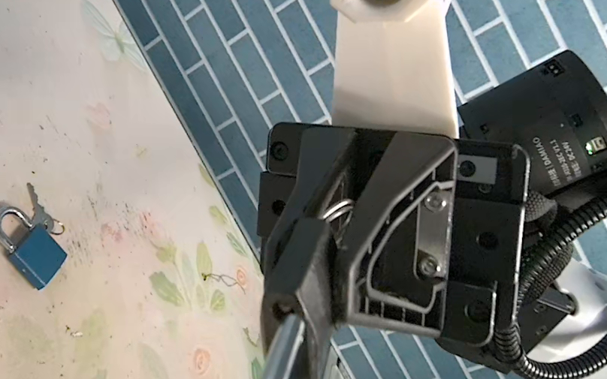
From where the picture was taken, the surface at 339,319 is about 13.7 cm away.
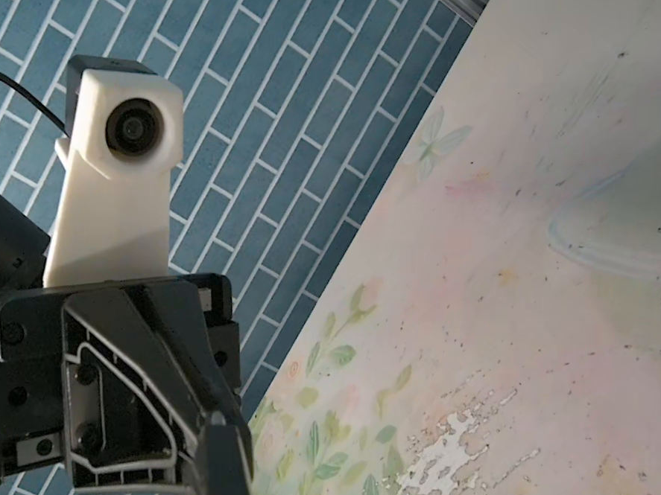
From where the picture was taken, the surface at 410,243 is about 62.5 cm away.
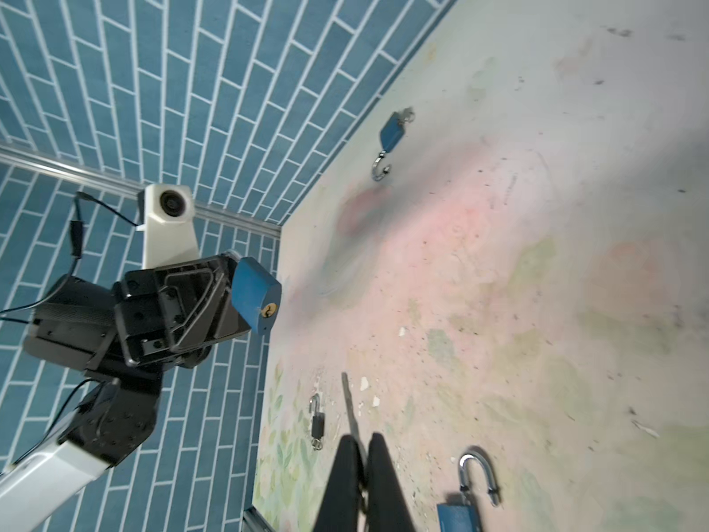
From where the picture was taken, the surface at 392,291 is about 40.2 cm away.
